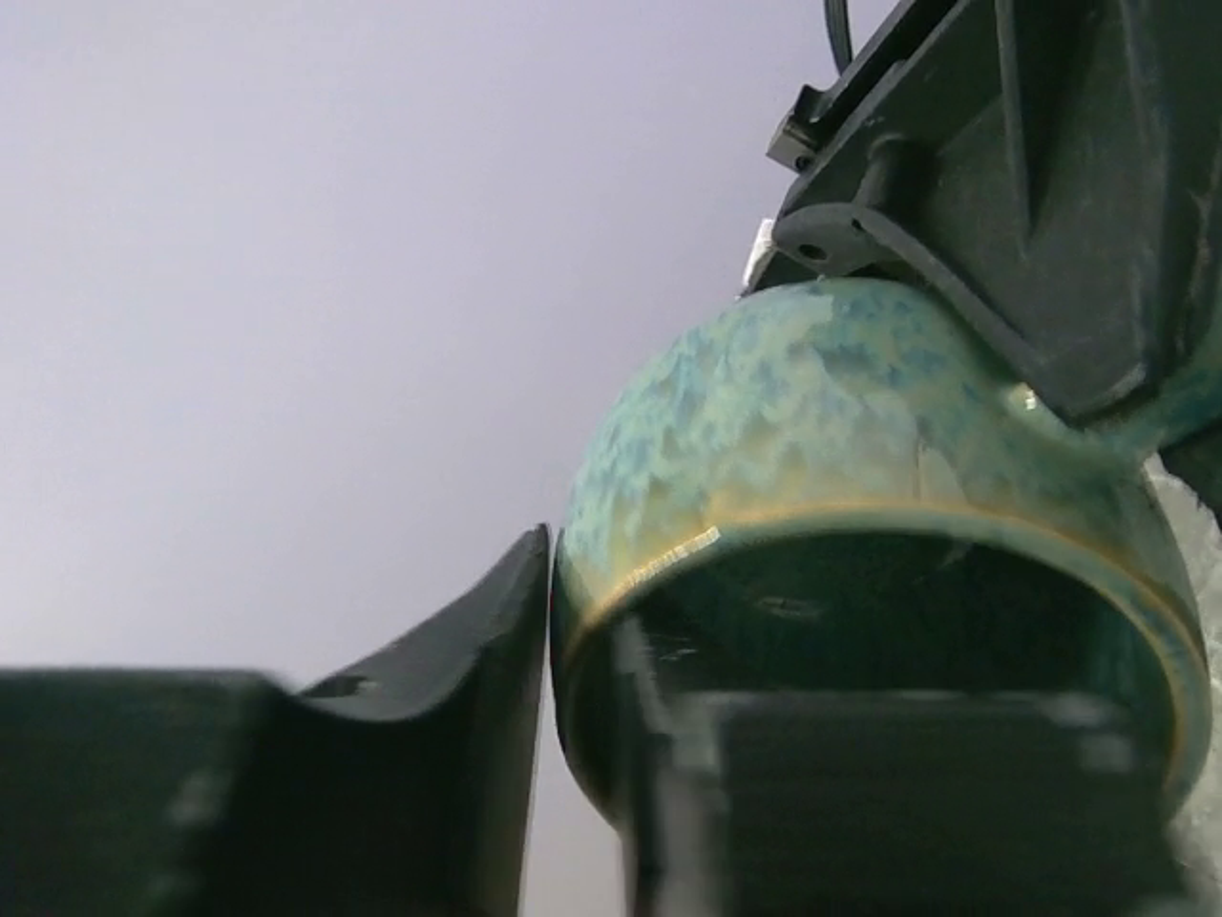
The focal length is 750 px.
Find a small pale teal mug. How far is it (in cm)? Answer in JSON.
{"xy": [833, 482], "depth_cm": 9.2}
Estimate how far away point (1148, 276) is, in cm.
8.1
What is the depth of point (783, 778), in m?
0.032
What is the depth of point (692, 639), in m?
0.092
